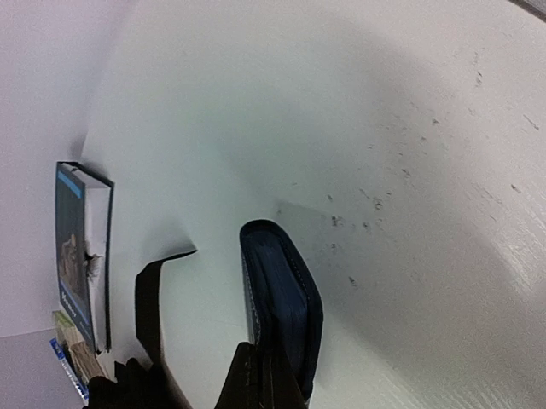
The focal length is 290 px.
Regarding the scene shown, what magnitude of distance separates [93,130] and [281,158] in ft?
1.198

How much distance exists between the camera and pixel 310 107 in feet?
0.531

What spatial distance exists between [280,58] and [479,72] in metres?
0.119

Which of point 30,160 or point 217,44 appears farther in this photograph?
point 30,160

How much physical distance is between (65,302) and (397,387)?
54.7cm

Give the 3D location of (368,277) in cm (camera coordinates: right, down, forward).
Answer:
(5.3, 3.7, 14.3)

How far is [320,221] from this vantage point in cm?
16.0

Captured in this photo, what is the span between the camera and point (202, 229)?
0.223 m

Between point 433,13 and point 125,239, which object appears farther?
point 125,239

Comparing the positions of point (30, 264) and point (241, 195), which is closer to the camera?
point (241, 195)

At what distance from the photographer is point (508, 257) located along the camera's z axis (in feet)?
0.327

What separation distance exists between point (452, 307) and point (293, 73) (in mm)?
158

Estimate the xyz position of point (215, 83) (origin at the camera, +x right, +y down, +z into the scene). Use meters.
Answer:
(-0.040, -0.094, 0.212)

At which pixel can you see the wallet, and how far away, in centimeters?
[286,294], 9.6 centimeters

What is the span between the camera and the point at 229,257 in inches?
8.09

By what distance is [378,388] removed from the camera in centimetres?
13.7

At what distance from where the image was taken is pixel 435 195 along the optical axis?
122mm

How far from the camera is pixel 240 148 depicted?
19.6 cm
